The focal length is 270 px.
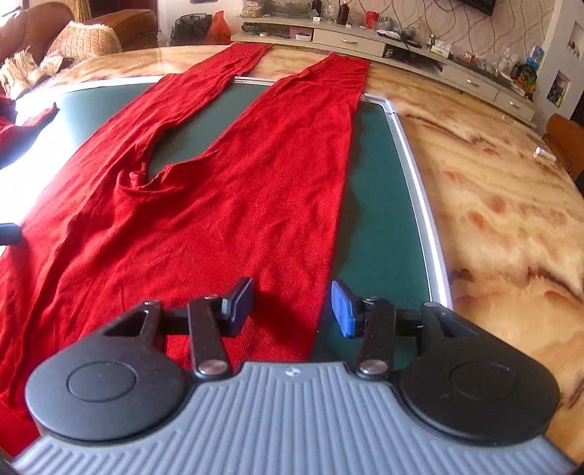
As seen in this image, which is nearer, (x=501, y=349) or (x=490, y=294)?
(x=501, y=349)

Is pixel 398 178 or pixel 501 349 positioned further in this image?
pixel 398 178

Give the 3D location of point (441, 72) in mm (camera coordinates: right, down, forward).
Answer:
(991, -1061, 1422)

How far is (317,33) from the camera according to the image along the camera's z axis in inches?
55.58

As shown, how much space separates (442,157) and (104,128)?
0.436 metres

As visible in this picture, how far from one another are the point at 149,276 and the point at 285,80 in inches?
12.94

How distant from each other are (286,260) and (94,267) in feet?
0.454

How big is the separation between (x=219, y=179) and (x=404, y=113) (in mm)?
320

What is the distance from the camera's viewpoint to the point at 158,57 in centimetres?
48.3

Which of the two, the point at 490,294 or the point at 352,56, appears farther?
the point at 352,56

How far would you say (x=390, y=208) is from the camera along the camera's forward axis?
0.224 m

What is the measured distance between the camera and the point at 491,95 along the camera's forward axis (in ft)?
4.605

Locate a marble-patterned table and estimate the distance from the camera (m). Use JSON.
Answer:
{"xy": [493, 190], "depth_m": 0.292}

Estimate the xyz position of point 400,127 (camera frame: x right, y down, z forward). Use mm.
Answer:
(136, -132, 316)

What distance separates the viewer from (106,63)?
0.495m

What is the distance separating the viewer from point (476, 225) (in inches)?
9.62

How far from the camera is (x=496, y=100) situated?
1.417 metres

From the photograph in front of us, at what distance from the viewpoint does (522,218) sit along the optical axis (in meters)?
0.267
